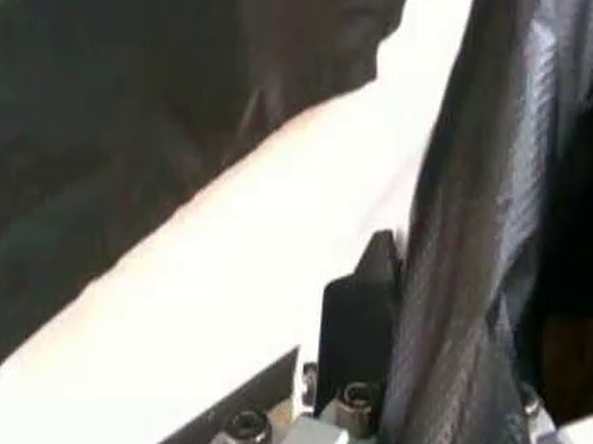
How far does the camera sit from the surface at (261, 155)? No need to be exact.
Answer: Close to 42 cm.
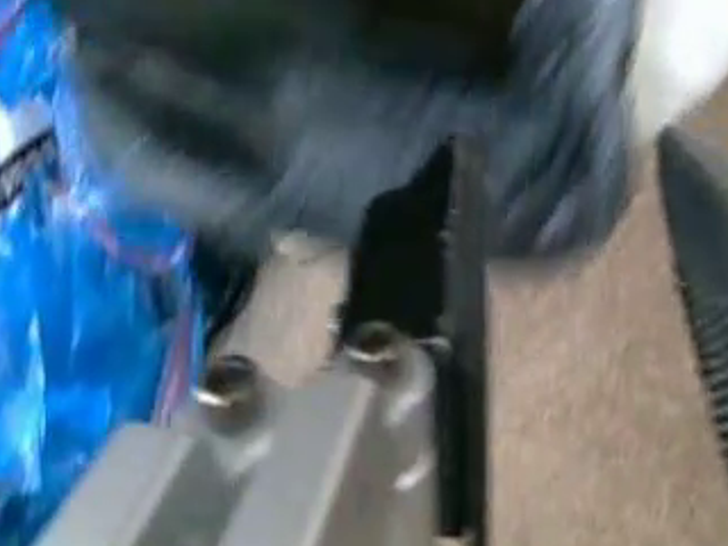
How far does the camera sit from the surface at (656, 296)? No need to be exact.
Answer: Close to 46 cm.
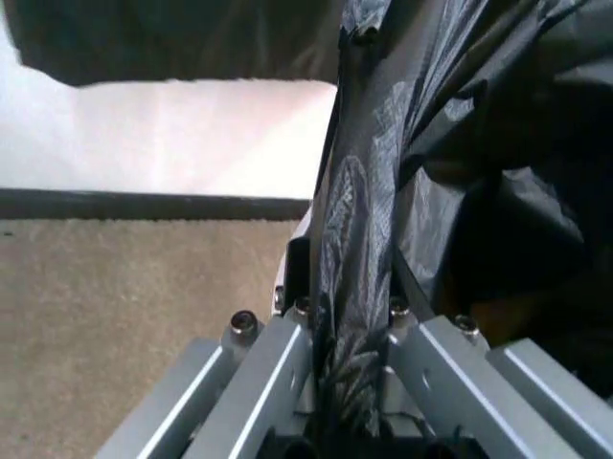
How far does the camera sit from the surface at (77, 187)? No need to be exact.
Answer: Close to 41 cm.
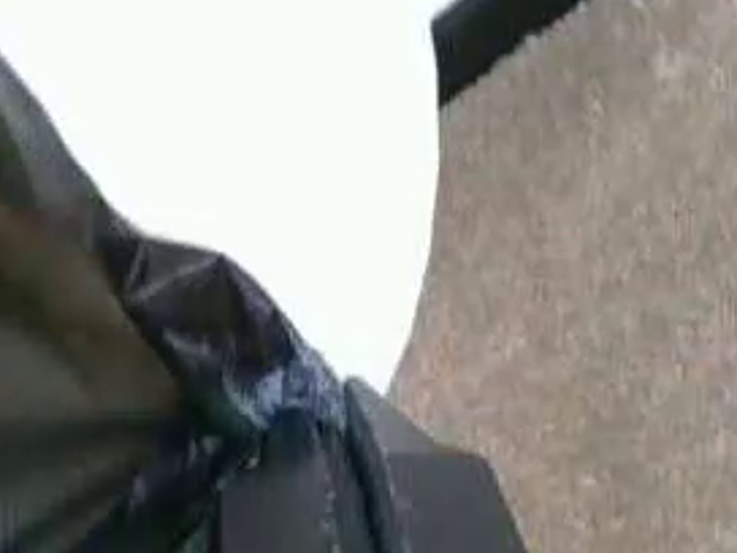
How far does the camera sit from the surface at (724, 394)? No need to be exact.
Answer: Close to 49 cm.
